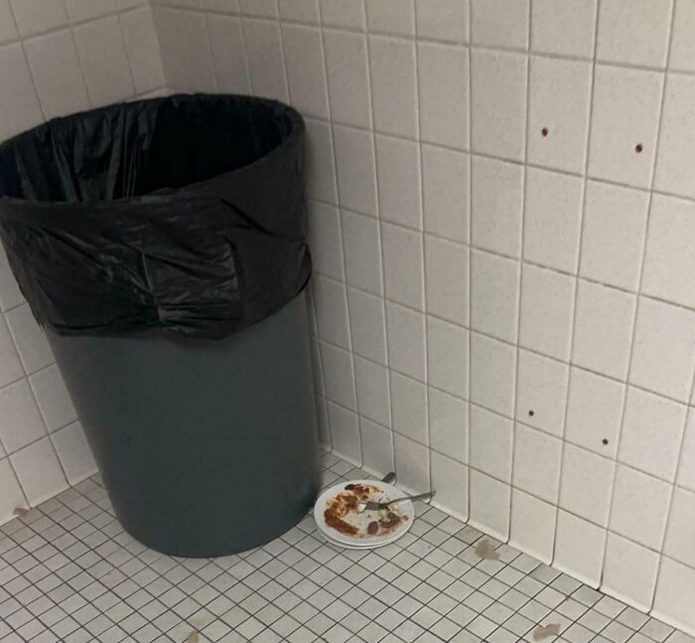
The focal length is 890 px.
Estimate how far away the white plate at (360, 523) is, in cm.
149.7
